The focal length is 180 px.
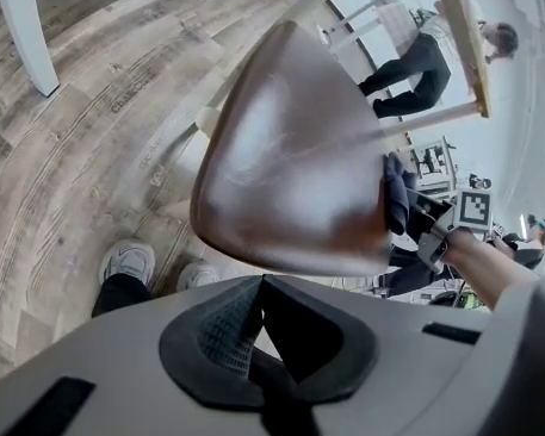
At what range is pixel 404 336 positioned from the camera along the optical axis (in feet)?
0.171

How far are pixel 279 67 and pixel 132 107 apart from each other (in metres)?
0.467

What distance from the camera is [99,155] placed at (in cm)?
31.5

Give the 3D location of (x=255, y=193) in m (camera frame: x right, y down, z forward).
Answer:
(-0.012, -0.018, 0.128)

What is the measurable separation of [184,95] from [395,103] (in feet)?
4.780

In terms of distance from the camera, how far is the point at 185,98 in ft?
1.479

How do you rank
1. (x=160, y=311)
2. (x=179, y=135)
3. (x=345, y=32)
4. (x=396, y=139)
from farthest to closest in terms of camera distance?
(x=396, y=139)
(x=345, y=32)
(x=179, y=135)
(x=160, y=311)

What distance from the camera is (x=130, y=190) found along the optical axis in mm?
375

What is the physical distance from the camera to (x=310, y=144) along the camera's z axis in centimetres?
17.1

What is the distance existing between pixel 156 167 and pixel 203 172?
420 mm

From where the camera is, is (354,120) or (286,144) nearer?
(286,144)

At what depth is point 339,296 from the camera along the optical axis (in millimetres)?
87

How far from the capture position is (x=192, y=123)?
47.4cm

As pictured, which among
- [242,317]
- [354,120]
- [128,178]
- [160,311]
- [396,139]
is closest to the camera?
[160,311]

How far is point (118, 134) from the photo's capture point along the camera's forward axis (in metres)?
0.340

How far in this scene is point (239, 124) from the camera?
11.9 cm

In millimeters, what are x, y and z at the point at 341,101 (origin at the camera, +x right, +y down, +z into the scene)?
(106, -169, 225)

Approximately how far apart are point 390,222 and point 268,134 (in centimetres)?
30.4

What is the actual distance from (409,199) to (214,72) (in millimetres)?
723

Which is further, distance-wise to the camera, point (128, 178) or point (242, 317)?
point (128, 178)

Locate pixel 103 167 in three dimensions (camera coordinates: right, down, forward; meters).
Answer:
(-0.416, -0.112, 0.325)

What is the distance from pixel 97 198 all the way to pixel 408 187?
2.302 ft

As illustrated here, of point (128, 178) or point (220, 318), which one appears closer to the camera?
point (220, 318)
